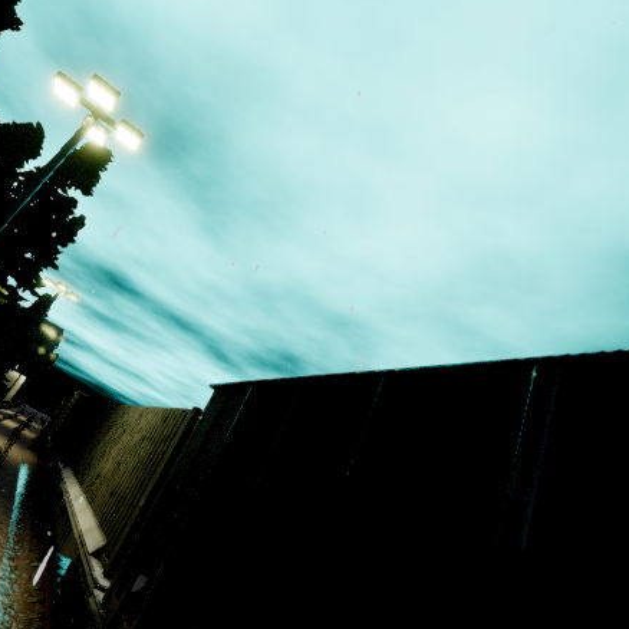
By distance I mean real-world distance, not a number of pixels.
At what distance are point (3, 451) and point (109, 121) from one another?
69.1 ft

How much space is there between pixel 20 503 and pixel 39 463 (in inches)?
530

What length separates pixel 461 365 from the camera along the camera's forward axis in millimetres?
2796

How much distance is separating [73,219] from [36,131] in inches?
840

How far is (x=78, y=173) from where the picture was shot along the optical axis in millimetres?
27890

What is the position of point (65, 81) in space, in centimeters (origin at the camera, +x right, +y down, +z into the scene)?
(-621, -581, 1060)

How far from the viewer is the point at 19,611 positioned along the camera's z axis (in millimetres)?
7947

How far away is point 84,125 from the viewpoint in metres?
10.9

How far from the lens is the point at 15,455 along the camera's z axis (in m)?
25.4

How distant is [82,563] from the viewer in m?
7.07

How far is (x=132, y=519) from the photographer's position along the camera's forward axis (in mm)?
6912

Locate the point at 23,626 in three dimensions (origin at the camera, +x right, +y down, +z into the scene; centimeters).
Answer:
(-484, 511, 747)

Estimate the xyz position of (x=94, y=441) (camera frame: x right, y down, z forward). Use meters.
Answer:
(-7.24, 4.05, 14.59)

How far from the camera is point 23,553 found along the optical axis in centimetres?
1082

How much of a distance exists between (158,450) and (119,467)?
230 cm

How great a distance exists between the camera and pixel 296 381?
4.44 metres
